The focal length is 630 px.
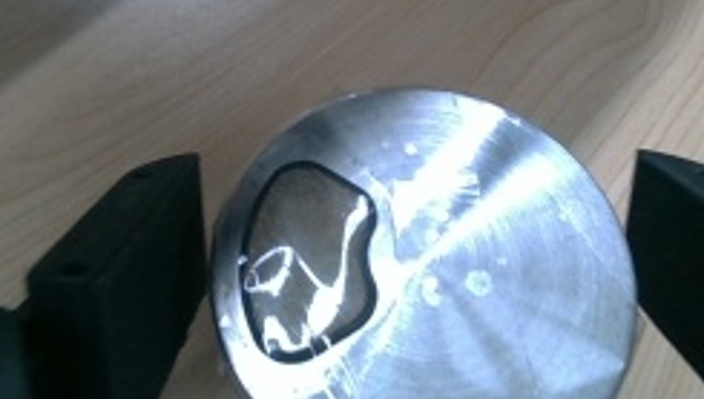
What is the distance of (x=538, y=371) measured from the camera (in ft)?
0.261

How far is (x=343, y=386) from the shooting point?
0.078 meters

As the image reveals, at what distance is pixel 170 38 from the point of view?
1.119ft

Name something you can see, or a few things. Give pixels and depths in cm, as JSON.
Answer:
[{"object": "metal-lidded jar", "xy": [426, 291], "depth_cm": 8.2}]

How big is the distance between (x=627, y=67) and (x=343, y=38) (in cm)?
15.9

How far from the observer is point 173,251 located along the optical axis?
0.085 metres

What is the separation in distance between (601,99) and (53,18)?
30.8 cm

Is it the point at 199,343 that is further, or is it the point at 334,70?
the point at 334,70

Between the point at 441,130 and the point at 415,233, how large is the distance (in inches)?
0.63

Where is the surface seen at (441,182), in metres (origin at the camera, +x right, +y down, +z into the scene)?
(0.012, -0.002, 0.087)

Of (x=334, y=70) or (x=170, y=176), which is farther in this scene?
(x=334, y=70)

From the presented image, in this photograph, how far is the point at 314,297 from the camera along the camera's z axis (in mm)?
82

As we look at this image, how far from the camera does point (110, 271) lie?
0.067 m

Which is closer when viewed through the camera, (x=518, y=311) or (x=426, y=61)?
(x=518, y=311)

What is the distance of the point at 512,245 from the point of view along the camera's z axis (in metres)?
0.085

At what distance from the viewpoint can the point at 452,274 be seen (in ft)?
0.272

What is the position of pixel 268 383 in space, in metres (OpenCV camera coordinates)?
(-0.010, 0.023, 0.079)
